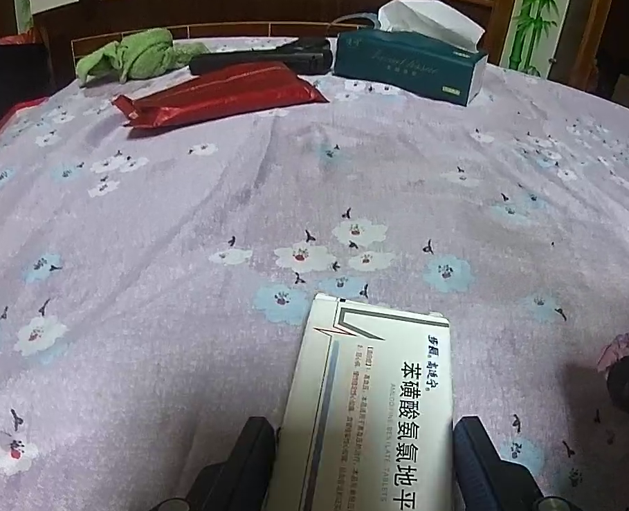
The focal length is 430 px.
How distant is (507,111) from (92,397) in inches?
17.26

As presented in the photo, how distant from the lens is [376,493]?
98 millimetres

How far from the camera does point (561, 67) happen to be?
0.958 meters

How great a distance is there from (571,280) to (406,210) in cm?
10.0

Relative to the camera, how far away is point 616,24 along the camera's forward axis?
319.4cm

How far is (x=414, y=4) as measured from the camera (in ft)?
1.290

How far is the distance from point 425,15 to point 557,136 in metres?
0.183

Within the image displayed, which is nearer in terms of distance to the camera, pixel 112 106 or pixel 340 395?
pixel 340 395

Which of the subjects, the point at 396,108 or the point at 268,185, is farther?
the point at 396,108

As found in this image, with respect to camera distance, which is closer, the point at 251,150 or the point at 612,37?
the point at 251,150

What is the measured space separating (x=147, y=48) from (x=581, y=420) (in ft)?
1.632

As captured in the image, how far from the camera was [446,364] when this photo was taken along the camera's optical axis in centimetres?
13.1

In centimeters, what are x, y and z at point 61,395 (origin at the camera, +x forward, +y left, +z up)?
(13.7, 9.9, -4.9)

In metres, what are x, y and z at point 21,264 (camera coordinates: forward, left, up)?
(0.193, 0.162, 0.002)

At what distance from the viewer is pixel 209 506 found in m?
0.074

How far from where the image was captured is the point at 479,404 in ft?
0.460

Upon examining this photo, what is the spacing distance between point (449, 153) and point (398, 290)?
0.520ft

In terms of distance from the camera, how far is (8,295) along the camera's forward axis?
0.176 m

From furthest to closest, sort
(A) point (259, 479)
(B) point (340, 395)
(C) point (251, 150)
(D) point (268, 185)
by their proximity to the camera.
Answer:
(C) point (251, 150), (D) point (268, 185), (B) point (340, 395), (A) point (259, 479)

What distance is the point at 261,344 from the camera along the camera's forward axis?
0.524 feet

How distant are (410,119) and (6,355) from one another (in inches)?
13.02

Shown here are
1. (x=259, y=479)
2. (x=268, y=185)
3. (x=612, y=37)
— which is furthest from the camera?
(x=612, y=37)

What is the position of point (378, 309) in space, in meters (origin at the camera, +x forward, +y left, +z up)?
(0.150, -0.023, -0.019)
